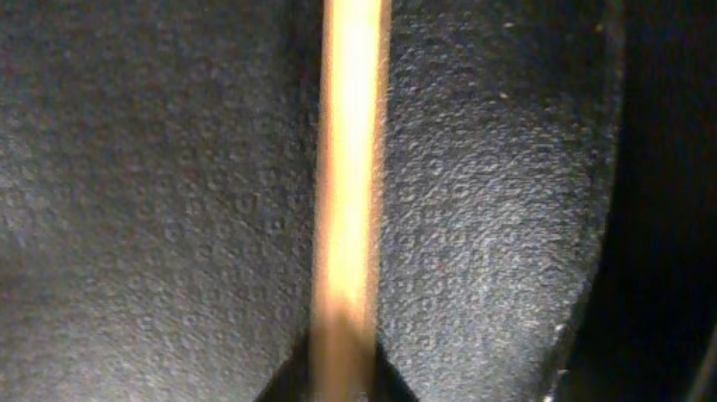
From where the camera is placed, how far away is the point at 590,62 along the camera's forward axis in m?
0.078

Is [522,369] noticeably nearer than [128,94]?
No

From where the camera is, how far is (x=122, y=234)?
8.5 cm

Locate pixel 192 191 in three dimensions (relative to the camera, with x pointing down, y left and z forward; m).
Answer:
(-0.002, 0.030, 0.082)

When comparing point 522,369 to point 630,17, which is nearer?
point 630,17

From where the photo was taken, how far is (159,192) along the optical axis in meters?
0.082

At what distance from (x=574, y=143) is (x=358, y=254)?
4.3cm

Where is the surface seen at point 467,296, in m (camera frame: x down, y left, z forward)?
(0.019, -0.022, 0.091)

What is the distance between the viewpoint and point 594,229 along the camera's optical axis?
88 mm

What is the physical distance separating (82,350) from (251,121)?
0.206ft

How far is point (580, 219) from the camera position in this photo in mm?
87

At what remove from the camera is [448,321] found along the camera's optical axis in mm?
93

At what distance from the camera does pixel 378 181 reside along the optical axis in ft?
0.269

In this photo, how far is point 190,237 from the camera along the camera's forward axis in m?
0.085

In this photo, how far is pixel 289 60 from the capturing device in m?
0.076

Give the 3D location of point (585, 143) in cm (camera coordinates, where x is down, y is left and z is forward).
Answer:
(-1.0, -4.0, 8.2)

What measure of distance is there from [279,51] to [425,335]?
0.062 meters

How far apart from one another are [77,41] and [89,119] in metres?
0.013

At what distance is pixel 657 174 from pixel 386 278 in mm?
51

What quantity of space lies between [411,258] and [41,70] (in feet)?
0.240
